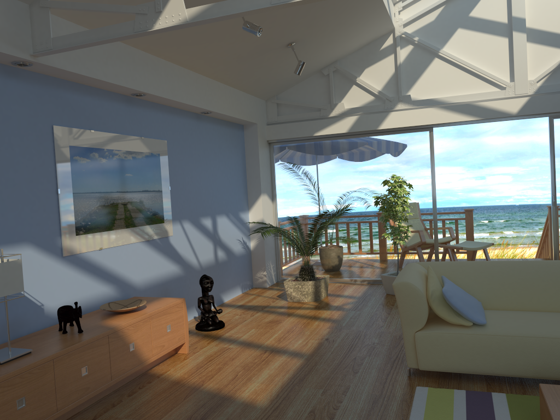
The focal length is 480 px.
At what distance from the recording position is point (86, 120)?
3762 millimetres

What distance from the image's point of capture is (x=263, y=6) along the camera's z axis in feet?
8.24

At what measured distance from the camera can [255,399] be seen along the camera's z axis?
3.03 metres

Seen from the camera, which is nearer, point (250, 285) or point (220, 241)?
point (220, 241)

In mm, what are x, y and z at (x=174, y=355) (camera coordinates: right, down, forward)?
(-863, 1189, 3955)

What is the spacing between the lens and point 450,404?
9.14 feet

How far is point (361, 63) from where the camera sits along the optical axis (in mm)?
6310

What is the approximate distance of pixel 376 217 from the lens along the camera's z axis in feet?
20.9

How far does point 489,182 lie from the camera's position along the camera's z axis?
39.0ft

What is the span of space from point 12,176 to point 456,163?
10913 mm

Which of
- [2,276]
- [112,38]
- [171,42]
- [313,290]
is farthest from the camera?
[313,290]

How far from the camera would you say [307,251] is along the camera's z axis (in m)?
5.66

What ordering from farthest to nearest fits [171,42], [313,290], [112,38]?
[313,290] → [171,42] → [112,38]

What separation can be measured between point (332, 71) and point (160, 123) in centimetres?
270

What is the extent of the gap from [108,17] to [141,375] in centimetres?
262

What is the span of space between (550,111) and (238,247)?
400cm

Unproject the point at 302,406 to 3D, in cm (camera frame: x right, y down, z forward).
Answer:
(14, 117, 290)

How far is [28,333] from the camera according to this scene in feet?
10.5

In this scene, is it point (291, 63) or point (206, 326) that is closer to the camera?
point (206, 326)

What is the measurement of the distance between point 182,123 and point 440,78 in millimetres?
3211

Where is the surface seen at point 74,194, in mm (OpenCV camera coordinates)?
(-1528, -116, 3599)

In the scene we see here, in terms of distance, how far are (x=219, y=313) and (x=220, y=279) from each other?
1.02 metres

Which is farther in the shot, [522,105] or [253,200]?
[253,200]
